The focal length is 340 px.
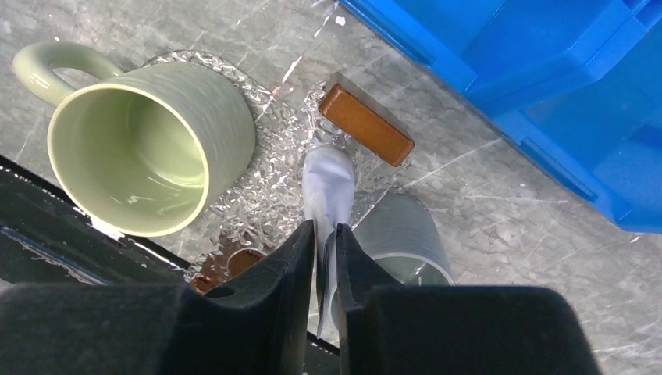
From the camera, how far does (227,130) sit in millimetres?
213

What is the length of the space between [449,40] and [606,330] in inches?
13.77

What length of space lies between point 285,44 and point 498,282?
29.3cm

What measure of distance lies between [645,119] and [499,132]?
0.113 m

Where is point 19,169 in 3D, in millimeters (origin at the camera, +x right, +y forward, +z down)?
(-275, 291, -14)

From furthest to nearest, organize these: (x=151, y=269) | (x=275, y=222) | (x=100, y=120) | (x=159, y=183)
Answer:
(x=151, y=269)
(x=275, y=222)
(x=159, y=183)
(x=100, y=120)

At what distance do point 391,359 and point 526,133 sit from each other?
22.6cm

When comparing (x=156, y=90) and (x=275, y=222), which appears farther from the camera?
(x=275, y=222)

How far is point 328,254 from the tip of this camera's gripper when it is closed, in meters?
0.016

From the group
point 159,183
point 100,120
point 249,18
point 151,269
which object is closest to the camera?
point 100,120

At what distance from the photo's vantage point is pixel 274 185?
291 millimetres

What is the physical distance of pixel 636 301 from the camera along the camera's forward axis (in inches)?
13.44

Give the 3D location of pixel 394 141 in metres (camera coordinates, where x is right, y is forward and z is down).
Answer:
(0.033, 0.196, -0.025)

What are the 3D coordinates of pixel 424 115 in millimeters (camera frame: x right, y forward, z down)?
(69, 267, -56)

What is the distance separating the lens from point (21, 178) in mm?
290

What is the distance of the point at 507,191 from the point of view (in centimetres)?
29.3

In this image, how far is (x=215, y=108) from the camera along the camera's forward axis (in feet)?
0.688

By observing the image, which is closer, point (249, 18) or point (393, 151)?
point (393, 151)

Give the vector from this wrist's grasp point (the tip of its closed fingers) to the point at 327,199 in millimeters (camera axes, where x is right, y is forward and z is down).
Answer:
(1, 8, -12)

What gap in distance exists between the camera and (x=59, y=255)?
0.320 meters

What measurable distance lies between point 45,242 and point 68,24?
0.657 ft

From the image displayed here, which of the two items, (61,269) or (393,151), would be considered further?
(61,269)

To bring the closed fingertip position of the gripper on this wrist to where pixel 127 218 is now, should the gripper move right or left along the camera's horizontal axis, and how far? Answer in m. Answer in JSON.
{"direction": "left", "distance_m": 0.127}

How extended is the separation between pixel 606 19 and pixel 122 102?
0.873ft

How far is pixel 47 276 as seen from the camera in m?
0.326

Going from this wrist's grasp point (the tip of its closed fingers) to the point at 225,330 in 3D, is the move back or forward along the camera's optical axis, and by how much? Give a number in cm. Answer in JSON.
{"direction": "back", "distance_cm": 10.3}

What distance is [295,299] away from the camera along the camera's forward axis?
8.9 centimetres
